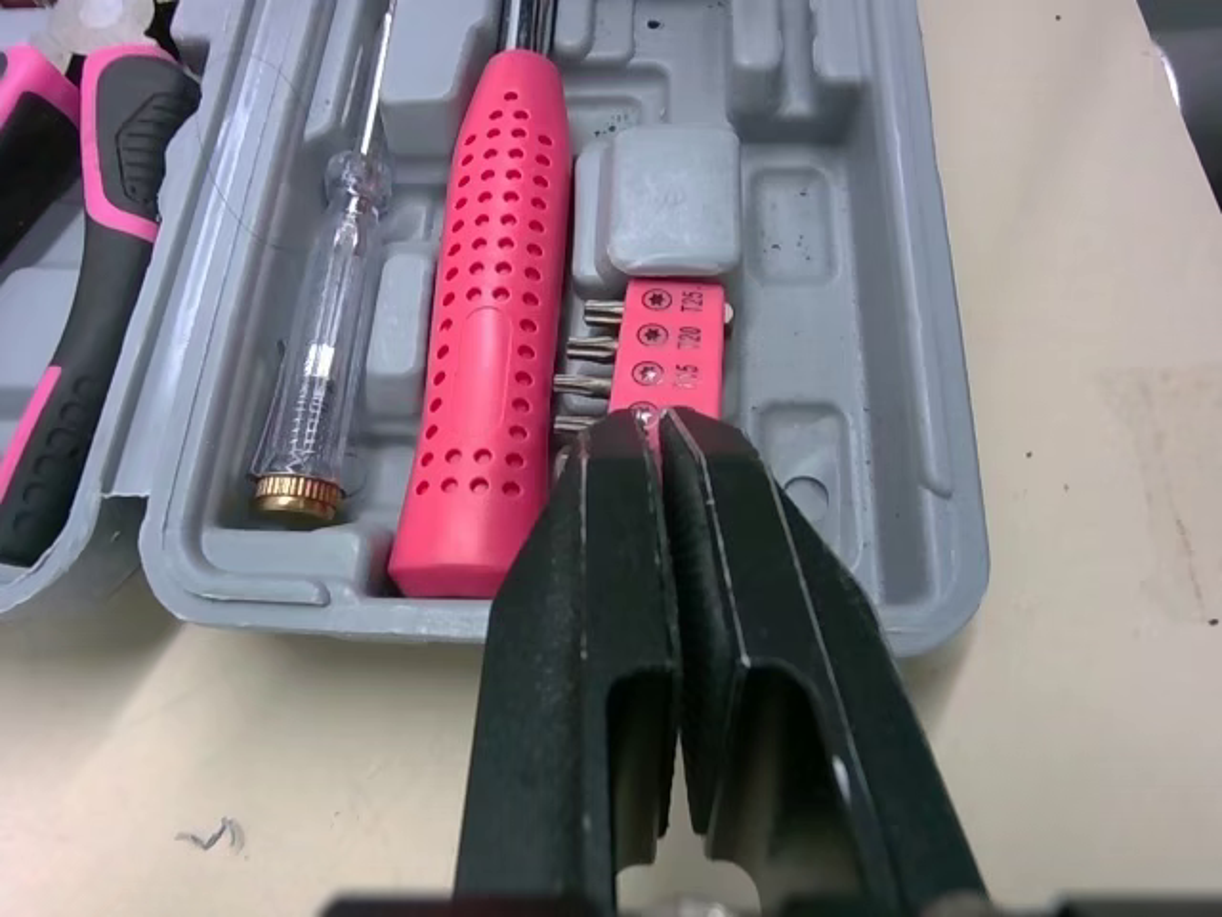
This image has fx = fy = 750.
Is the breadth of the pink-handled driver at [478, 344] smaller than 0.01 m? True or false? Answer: false
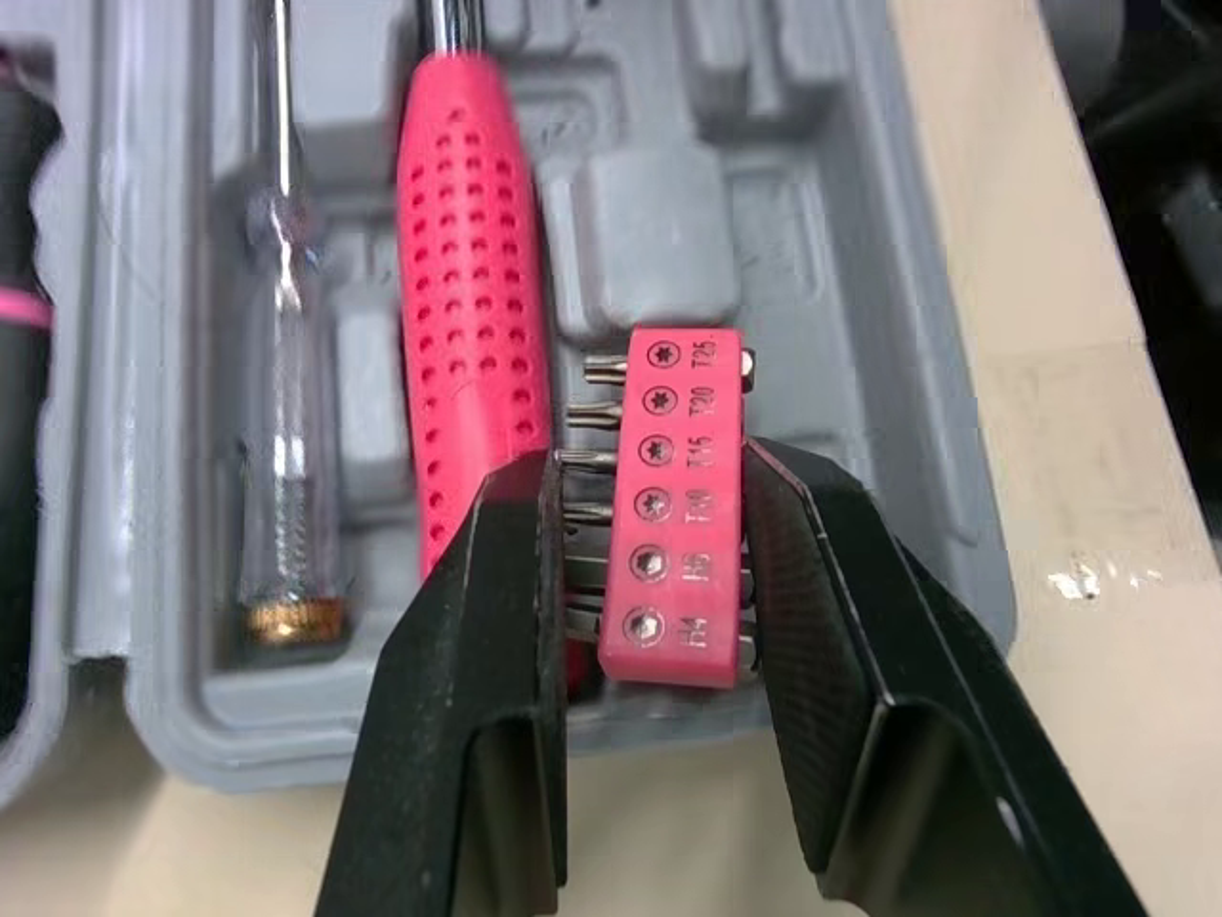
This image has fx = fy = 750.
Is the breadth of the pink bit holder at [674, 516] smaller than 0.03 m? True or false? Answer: true
